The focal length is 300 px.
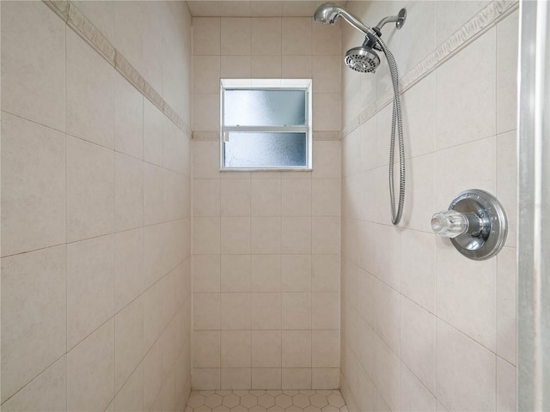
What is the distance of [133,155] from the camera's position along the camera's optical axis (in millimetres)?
1185

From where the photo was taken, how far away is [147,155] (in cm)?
133

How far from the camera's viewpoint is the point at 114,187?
1.03 metres

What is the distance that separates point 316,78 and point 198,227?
140 cm

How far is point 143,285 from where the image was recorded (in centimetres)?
128

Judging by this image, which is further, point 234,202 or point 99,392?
point 234,202

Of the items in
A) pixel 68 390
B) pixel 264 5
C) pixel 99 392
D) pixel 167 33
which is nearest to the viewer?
pixel 68 390

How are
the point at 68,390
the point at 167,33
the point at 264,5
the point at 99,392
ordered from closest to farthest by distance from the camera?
the point at 68,390
the point at 99,392
the point at 167,33
the point at 264,5

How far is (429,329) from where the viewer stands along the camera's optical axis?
3.36ft

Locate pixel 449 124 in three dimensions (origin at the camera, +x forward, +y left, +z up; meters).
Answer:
(0.92, -0.54, 0.25)

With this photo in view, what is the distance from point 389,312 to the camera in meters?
1.34

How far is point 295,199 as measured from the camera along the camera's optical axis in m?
2.18

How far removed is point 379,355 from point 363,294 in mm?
326

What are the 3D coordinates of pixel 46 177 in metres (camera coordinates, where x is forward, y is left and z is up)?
(0.71, 0.55, 0.07)

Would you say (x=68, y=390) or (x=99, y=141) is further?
(x=99, y=141)

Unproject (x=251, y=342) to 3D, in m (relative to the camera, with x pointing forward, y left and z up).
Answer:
(2.17, 0.17, -1.01)

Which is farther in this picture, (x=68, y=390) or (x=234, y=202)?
(x=234, y=202)

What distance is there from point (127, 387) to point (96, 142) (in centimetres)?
91

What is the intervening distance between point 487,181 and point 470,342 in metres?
0.45

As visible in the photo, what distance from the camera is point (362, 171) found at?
173 centimetres

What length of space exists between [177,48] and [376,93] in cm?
120

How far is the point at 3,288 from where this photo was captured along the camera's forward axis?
58 cm

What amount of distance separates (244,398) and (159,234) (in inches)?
53.9
